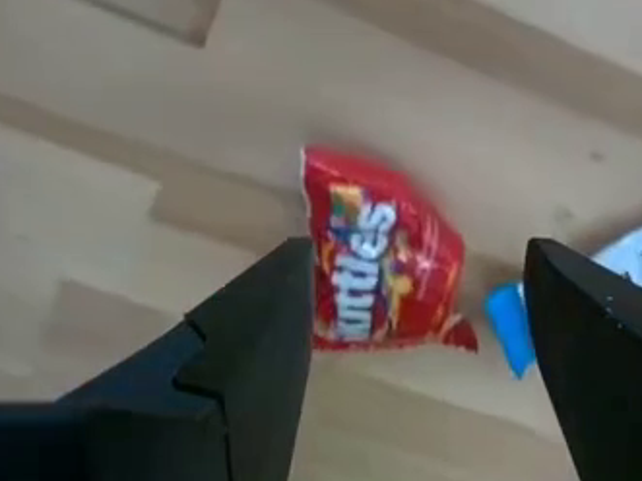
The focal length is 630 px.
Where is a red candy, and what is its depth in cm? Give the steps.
Location: (390, 249)
Endpoints: (383, 168), (395, 346)
Size in pixels = √((395 - 383)² + (346 - 168)²) = 178 px
Real size ≈ 5.5 cm
Depth = focal length · real size / size in pixels = 630 · 5.5 / 178 = 19.5 cm
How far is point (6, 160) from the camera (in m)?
0.19
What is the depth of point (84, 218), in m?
0.20
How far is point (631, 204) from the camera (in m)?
0.20
